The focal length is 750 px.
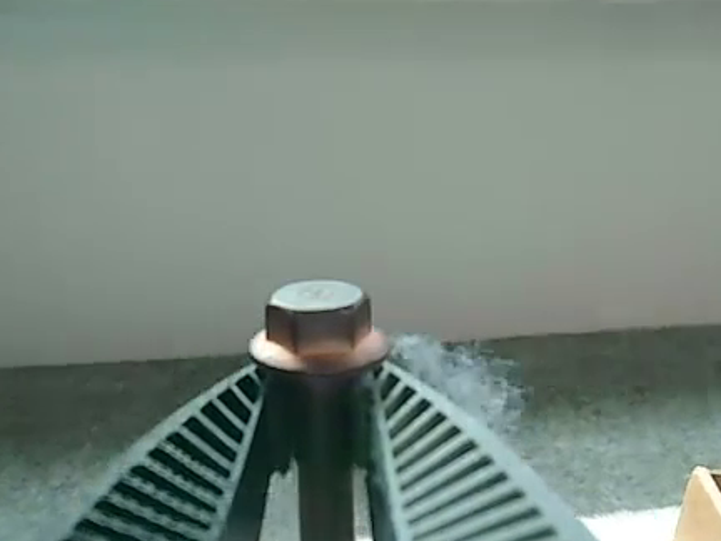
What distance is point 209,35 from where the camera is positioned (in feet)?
1.414

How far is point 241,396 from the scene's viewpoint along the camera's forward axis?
120 mm

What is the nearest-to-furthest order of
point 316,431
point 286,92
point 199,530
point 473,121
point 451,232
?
point 199,530, point 316,431, point 286,92, point 473,121, point 451,232

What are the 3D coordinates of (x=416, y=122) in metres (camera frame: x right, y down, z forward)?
(0.036, -0.095, 0.481)

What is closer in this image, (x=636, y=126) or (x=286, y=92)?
(x=286, y=92)

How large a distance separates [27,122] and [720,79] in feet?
1.455

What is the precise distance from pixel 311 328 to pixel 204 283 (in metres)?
0.397

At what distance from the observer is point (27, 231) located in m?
0.465

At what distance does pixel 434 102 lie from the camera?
47.7cm

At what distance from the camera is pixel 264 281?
1.683 ft

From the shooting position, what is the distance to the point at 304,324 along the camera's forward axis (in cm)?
12.0

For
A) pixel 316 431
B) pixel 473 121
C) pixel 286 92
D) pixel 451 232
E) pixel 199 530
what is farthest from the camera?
pixel 451 232

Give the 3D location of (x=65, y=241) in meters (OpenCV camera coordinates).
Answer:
(-0.187, -0.019, 0.473)

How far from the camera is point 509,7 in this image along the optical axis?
0.458 metres

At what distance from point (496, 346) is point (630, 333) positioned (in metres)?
0.108

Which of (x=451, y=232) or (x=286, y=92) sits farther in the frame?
(x=451, y=232)

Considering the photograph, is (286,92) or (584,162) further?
(584,162)

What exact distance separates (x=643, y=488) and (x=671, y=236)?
209 millimetres

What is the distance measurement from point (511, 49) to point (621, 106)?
90 millimetres

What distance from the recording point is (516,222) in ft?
1.743

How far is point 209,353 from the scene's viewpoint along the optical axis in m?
0.531

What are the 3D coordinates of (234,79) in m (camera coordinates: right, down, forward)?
(-0.075, -0.114, 0.445)

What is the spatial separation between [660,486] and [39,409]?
0.372m
